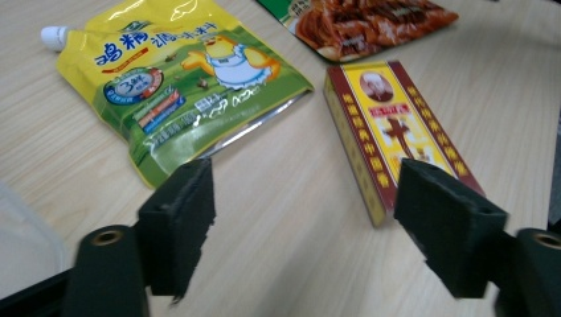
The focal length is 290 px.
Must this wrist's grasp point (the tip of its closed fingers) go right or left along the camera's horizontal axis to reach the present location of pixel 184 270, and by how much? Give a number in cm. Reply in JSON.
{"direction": "left", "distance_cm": 3.4}

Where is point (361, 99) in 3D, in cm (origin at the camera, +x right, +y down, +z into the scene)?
(5.5, -4.0, 19.5)

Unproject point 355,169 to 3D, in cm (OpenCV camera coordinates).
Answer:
(4.8, 0.7, 18.5)

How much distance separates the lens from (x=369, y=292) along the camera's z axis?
0.488 feet

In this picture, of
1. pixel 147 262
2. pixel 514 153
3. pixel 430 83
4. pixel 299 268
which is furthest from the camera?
pixel 430 83

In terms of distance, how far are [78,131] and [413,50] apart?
288 mm

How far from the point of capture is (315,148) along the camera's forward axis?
0.658ft

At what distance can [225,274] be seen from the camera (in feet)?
0.50

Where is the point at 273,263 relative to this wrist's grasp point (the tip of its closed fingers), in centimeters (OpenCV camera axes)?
(-1.4, 5.0, 4.3)

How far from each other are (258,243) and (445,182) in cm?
10.9

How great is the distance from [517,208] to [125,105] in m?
0.26

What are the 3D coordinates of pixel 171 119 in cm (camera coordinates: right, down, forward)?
(-7.1, -2.5, 18.6)

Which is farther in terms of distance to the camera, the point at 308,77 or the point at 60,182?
the point at 308,77

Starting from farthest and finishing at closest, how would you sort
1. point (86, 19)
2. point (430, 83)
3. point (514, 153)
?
point (86, 19)
point (430, 83)
point (514, 153)

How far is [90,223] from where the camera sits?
16.6 cm

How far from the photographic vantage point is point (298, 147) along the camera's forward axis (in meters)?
0.20

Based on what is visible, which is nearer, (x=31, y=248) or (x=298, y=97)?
(x=31, y=248)

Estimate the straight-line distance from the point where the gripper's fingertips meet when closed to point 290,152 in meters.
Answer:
0.09

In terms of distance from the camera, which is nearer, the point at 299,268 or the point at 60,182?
the point at 299,268

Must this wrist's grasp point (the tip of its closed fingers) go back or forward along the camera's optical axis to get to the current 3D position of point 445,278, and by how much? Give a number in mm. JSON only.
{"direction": "back", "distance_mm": 37}

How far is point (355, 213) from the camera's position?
0.17 metres

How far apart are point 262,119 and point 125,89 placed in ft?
0.33

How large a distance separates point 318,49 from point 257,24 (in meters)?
0.08

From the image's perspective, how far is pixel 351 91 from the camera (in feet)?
0.65

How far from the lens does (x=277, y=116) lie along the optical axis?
8.52 inches

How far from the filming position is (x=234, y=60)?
22.1 centimetres

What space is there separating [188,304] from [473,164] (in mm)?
198
